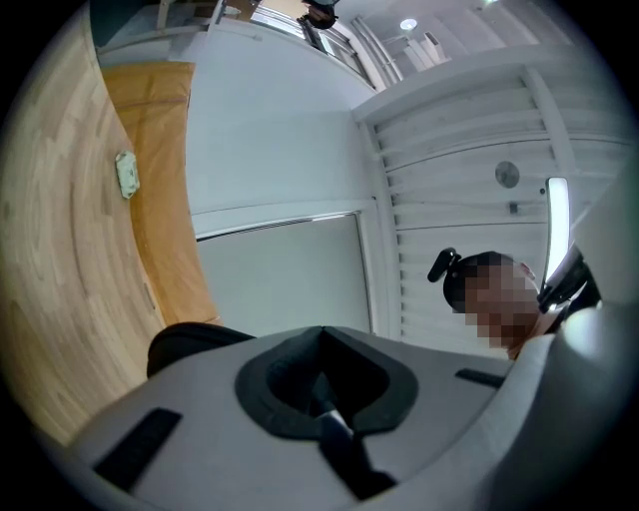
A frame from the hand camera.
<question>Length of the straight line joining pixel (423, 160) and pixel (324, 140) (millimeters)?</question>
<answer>about 1100mm</answer>
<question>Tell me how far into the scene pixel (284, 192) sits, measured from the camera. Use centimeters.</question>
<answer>about 91.3cm</answer>
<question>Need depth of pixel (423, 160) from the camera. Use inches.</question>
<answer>about 50.9in</answer>
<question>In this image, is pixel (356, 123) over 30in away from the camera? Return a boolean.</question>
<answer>true</answer>
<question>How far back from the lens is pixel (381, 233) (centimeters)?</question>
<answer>about 172.3cm</answer>
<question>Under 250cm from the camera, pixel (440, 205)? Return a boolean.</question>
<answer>true</answer>
